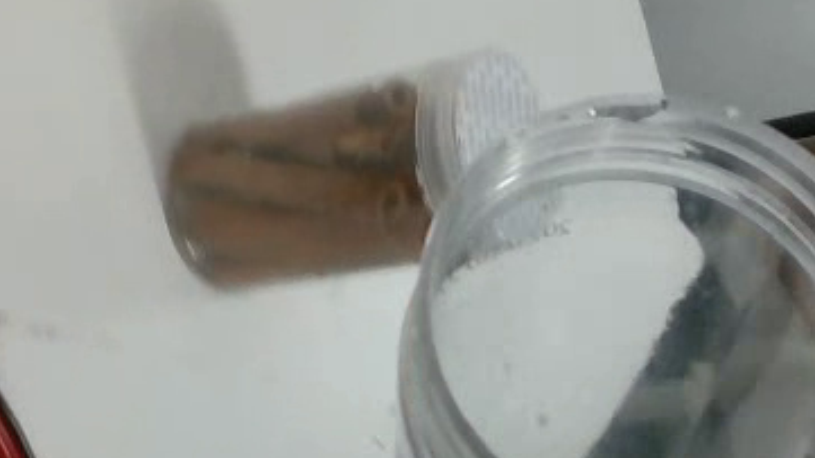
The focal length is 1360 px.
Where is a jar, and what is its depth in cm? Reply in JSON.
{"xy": [328, 183], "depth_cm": 43.7}
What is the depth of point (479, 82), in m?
0.42
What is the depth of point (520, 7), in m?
0.71
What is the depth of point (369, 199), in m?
0.43
